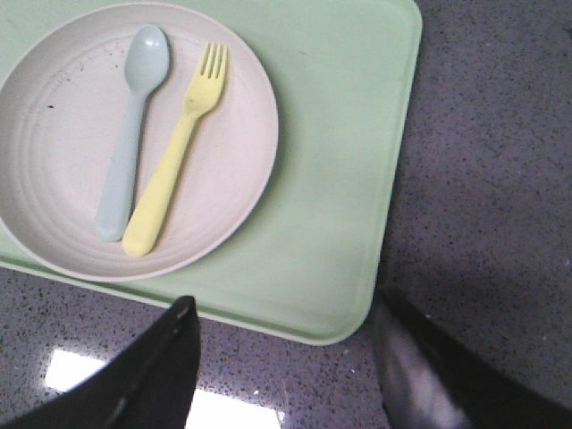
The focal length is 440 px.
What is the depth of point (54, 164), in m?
0.316
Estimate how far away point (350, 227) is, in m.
0.300
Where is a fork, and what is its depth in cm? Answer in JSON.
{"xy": [203, 93], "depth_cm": 32.3}
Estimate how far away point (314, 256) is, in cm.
29.7
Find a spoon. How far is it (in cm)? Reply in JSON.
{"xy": [147, 55], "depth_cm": 32.7}
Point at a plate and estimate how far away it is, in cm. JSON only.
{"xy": [64, 94], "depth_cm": 33.0}
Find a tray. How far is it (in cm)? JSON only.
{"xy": [292, 276], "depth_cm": 29.4}
